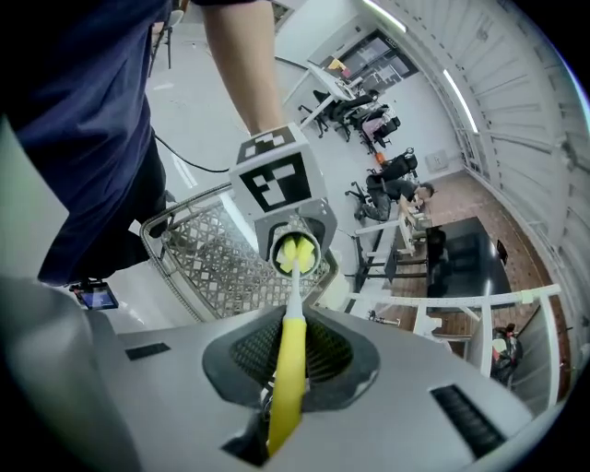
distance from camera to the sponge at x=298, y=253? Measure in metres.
Looks like 0.207 m.
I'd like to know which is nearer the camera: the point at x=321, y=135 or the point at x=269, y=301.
Closer: the point at x=269, y=301
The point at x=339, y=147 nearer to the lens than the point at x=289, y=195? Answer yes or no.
No.
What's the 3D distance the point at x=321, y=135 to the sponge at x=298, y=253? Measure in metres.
About 2.605 m apart.
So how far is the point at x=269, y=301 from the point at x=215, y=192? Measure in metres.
Best guess: 0.433 m.
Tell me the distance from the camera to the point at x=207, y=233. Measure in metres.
About 0.403 m from the camera.
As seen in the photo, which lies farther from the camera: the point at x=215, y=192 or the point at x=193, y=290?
My answer is the point at x=215, y=192.
